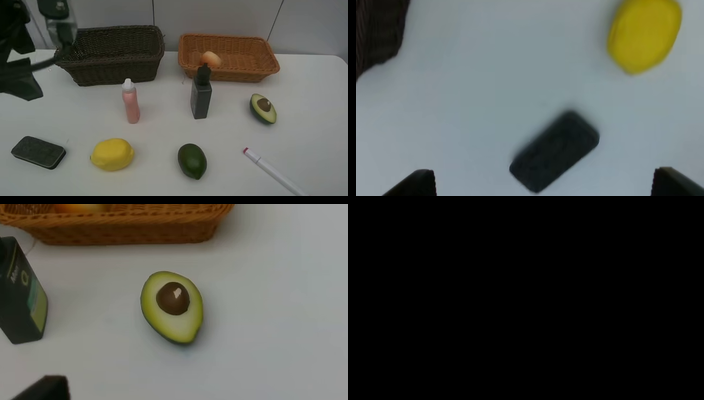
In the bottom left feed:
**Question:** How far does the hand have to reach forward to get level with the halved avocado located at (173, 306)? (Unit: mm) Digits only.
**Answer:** 300

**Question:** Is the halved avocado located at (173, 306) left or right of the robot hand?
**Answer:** left

